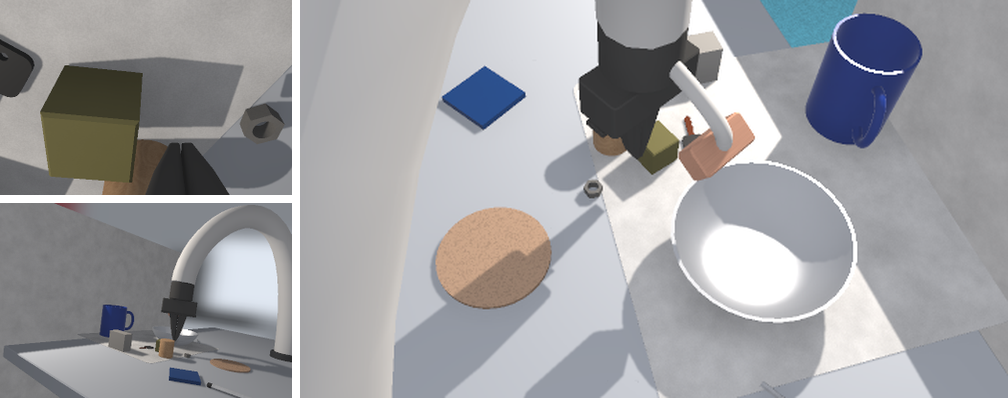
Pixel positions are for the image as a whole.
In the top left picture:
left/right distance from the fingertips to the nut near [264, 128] 4.5 cm right, roughly.
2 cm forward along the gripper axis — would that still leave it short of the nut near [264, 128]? Yes.
